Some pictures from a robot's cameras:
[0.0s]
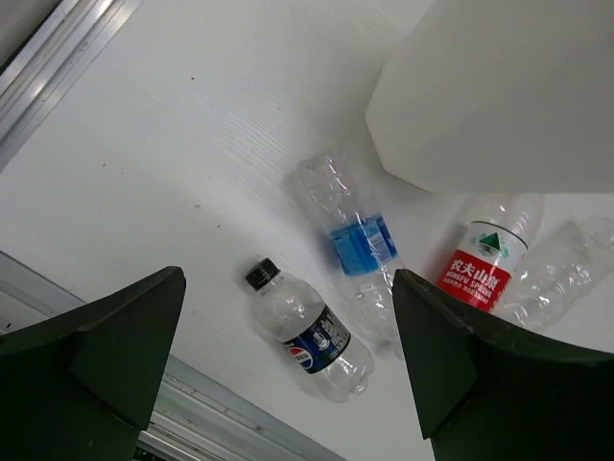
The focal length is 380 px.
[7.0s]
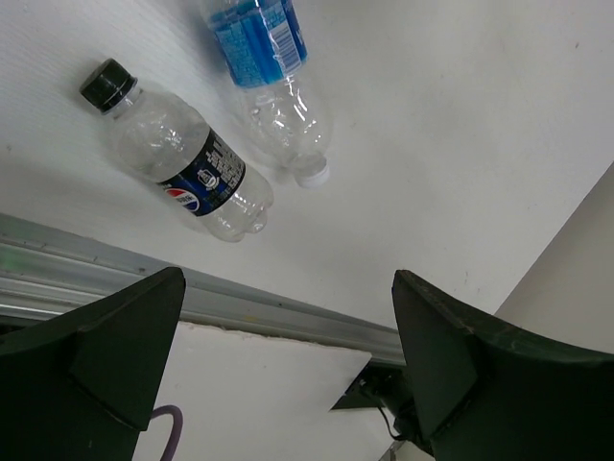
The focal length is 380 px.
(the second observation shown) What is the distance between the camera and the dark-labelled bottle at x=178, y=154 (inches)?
9.8 in
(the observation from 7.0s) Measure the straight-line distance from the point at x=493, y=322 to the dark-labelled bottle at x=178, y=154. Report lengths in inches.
8.6 in
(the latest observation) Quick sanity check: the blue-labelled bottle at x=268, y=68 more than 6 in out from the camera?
yes
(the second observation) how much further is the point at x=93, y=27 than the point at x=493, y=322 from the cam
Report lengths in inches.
5.7 in
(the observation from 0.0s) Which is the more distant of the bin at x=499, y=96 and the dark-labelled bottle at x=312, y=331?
the dark-labelled bottle
